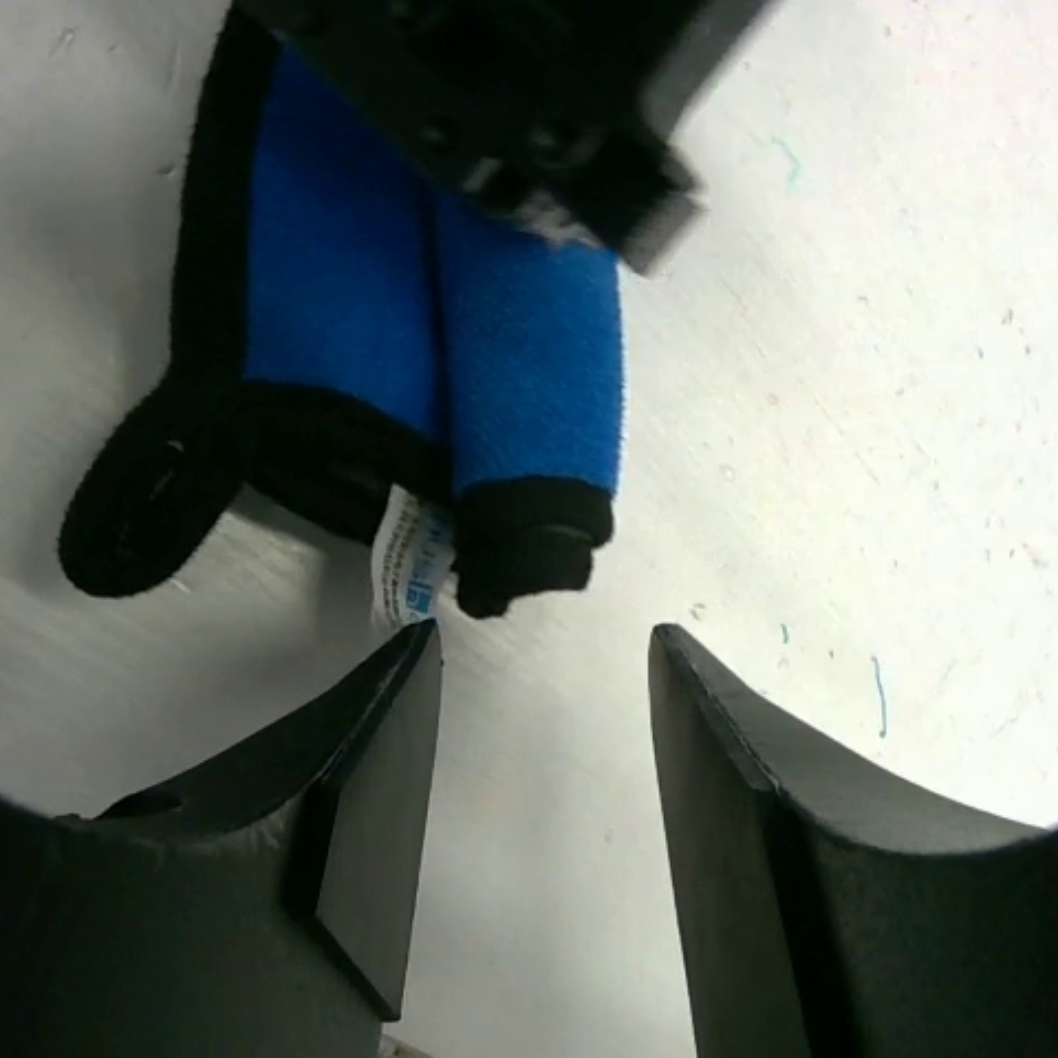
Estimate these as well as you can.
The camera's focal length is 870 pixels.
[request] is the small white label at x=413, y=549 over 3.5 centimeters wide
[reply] no
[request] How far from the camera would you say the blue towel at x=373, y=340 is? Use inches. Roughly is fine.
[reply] 6 inches
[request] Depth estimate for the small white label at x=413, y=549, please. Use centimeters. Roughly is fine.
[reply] 16 centimeters
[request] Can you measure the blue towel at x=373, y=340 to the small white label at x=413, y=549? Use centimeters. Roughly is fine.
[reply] 4 centimeters
